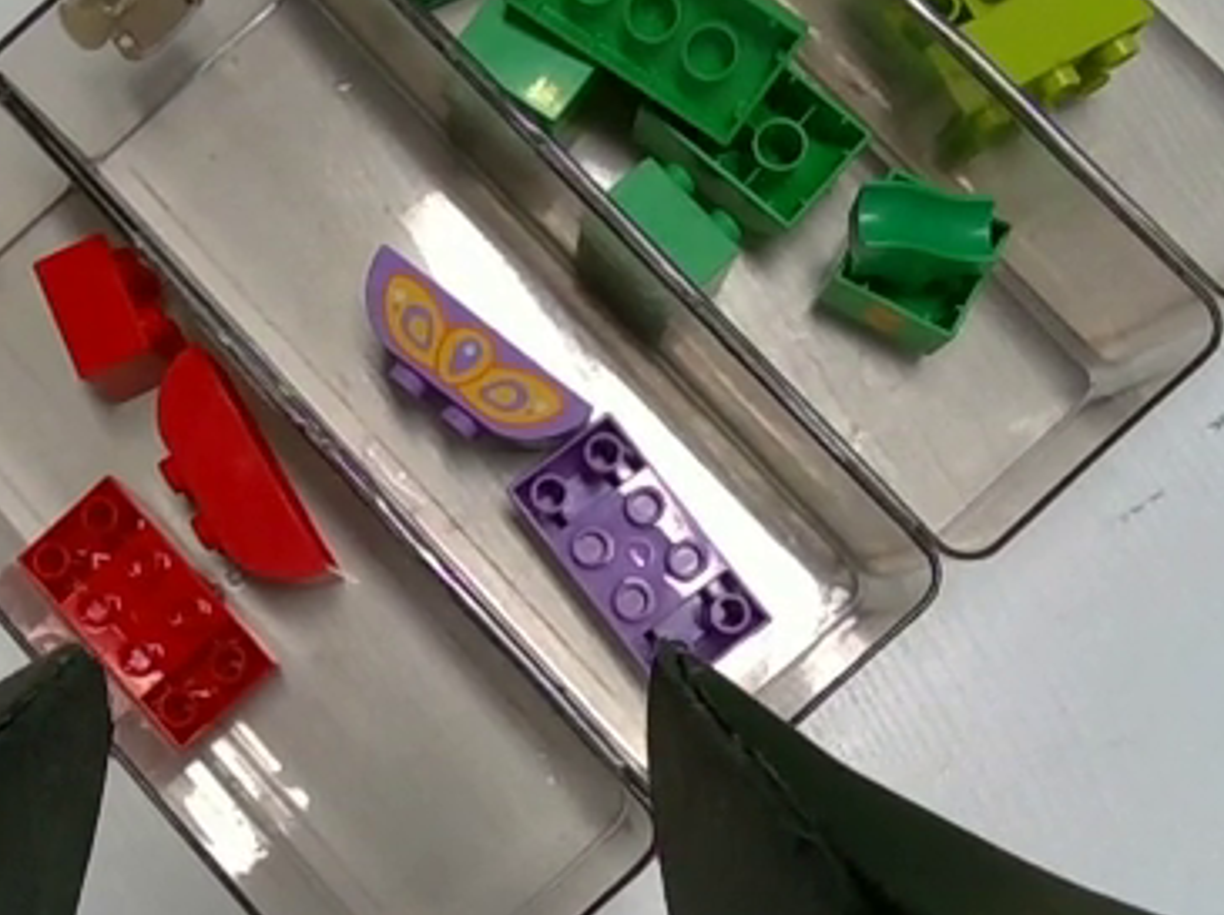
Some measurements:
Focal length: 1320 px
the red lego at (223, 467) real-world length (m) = 0.057
